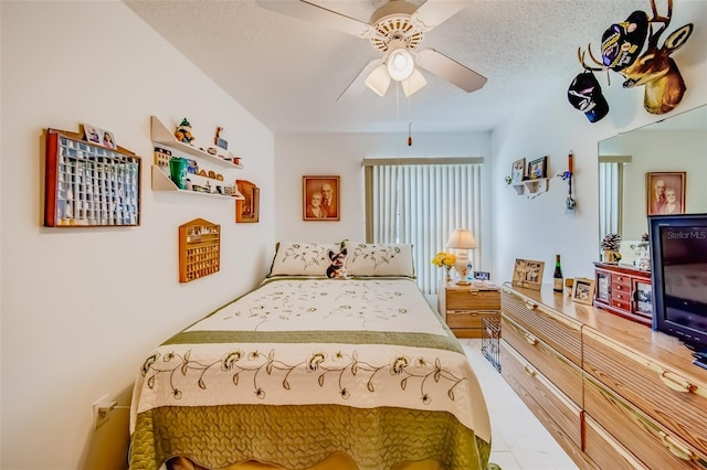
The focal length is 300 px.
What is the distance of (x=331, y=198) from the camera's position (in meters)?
3.80

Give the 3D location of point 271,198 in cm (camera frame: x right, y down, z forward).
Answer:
(-102, -46, 373)

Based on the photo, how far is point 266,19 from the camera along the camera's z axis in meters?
1.61

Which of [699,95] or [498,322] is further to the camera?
[498,322]

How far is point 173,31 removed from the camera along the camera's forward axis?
1735 mm

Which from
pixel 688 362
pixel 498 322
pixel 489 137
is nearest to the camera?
pixel 688 362

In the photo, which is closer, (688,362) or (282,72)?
(688,362)

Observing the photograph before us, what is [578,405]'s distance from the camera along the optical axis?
146cm

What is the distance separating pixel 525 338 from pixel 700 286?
98cm

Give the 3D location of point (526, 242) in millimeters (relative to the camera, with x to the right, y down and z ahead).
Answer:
(1658, 69, 2891)

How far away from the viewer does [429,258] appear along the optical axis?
3.82m

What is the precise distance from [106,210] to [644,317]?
8.26 feet

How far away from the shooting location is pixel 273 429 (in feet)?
4.29

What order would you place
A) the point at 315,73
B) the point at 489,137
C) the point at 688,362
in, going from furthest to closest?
1. the point at 489,137
2. the point at 315,73
3. the point at 688,362

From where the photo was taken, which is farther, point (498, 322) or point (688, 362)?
point (498, 322)

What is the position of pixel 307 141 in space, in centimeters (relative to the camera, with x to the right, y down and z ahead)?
(-58, -118, 382)

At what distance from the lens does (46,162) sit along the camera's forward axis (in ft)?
3.72

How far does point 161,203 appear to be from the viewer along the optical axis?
179 cm

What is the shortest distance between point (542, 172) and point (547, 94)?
64 centimetres

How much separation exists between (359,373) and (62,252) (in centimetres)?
132

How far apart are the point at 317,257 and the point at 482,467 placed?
2.26m

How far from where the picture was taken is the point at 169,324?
1.84m

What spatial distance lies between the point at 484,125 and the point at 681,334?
2.86m
